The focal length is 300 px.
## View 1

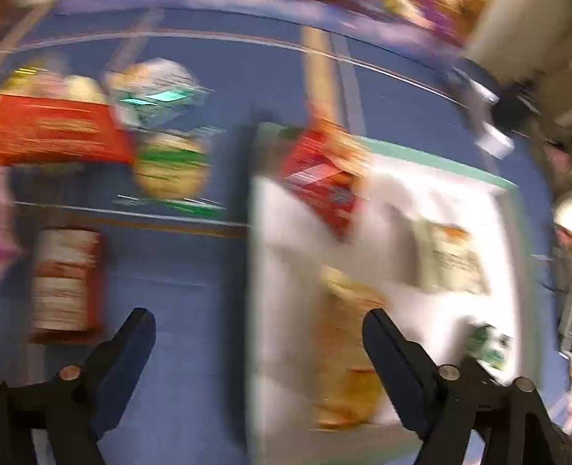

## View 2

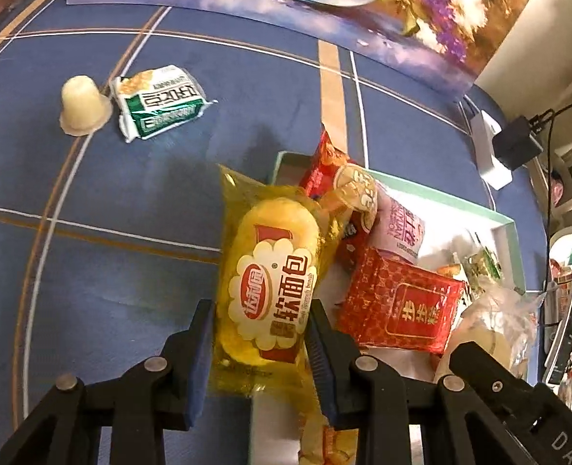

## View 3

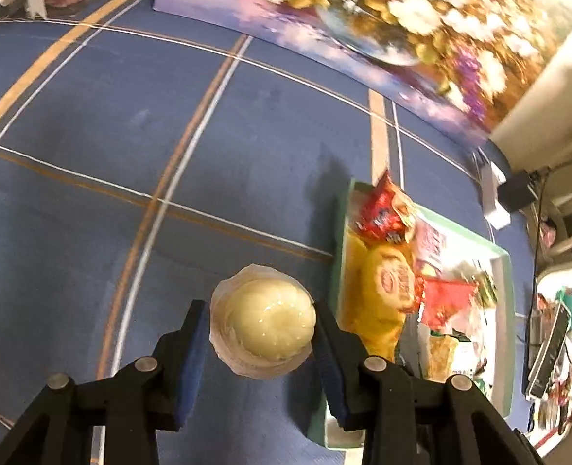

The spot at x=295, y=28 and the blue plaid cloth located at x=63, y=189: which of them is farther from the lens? the spot at x=295, y=28
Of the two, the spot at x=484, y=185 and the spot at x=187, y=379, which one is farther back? the spot at x=484, y=185
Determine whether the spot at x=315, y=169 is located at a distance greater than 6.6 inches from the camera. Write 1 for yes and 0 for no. 1
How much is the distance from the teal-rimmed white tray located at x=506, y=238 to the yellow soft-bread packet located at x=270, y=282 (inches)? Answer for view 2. 12.7 inches
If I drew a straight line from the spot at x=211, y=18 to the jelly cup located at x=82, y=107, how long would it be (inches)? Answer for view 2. 8.1 inches
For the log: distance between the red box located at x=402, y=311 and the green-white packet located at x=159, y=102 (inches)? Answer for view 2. 8.6 inches
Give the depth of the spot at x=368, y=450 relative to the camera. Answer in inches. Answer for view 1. 6.0 inches
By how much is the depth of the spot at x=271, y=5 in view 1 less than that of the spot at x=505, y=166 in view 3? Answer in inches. 9.4 inches
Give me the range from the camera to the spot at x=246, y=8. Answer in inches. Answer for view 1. 11.9 inches
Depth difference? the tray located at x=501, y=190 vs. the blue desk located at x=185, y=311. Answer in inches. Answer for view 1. 4.0 inches
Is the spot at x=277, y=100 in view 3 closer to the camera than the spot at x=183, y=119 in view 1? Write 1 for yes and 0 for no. 0
